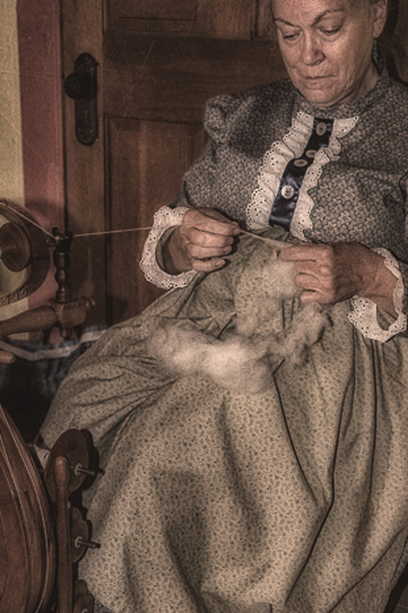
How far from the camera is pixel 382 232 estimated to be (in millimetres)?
1811

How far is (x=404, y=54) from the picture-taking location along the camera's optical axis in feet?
7.37

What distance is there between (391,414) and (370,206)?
0.41m

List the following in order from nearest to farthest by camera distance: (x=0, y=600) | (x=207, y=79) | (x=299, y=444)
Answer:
1. (x=0, y=600)
2. (x=299, y=444)
3. (x=207, y=79)

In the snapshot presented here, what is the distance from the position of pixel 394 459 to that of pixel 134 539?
0.54m

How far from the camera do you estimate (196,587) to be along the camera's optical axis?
1.55m

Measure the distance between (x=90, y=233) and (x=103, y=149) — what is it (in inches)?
9.9

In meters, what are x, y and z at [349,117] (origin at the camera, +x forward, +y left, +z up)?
(1.89, -0.30, 0.38)

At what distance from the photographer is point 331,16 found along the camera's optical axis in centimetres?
177

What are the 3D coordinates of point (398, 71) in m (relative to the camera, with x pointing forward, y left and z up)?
(2.25, -0.47, 0.56)

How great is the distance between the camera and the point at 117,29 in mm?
2639

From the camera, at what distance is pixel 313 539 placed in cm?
156

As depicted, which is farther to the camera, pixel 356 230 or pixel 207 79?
pixel 207 79

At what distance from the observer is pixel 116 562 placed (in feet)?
4.82

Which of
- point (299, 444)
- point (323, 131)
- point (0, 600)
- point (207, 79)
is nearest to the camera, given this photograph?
point (0, 600)

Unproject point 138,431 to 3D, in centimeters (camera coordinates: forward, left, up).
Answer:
(159, 12, -22)

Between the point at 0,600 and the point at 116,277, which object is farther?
the point at 116,277

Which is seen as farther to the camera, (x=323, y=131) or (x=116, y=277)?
(x=116, y=277)

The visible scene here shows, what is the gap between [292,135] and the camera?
6.41 ft

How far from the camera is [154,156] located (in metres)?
2.68

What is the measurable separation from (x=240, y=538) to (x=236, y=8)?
4.88 feet

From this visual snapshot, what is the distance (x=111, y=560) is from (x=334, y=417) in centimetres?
48

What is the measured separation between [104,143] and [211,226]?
42.1 inches
